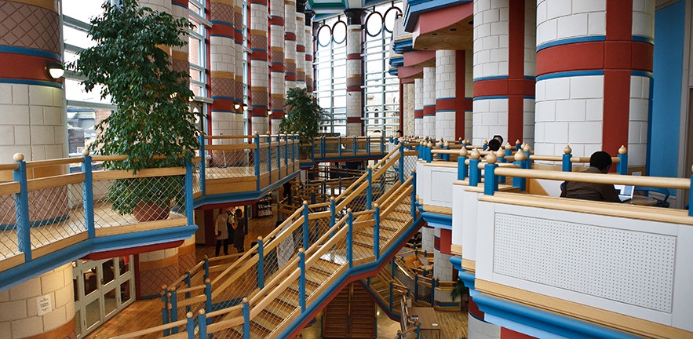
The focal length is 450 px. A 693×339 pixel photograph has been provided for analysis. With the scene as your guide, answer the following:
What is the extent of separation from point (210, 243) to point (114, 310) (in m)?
5.86

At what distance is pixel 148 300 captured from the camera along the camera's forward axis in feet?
35.1

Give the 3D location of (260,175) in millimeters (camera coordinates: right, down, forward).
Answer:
(-1914, 131, 9992)

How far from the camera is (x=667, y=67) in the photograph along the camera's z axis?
735 cm

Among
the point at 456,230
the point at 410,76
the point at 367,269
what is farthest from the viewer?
the point at 410,76

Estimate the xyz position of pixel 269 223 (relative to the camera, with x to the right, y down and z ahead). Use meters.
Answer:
(-3.30, 2.31, 19.36)

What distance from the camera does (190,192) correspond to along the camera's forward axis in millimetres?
6672

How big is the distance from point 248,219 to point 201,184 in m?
10.4

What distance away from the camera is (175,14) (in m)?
11.6

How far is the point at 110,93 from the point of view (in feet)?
21.7

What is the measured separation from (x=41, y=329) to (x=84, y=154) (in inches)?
112

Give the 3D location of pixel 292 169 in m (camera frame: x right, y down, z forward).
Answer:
(-1.64, -0.01, 13.61)

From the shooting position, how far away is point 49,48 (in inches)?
258

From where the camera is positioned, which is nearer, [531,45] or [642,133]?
[642,133]

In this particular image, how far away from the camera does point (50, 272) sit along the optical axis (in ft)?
21.2

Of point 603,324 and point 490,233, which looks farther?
point 490,233

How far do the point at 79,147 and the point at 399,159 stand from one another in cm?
660

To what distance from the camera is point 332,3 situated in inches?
1312

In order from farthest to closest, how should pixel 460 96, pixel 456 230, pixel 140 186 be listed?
1. pixel 460 96
2. pixel 140 186
3. pixel 456 230

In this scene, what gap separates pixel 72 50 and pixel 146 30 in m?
3.44

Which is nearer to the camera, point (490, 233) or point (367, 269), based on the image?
point (490, 233)

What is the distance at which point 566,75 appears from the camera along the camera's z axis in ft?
17.9

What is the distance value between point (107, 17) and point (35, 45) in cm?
103
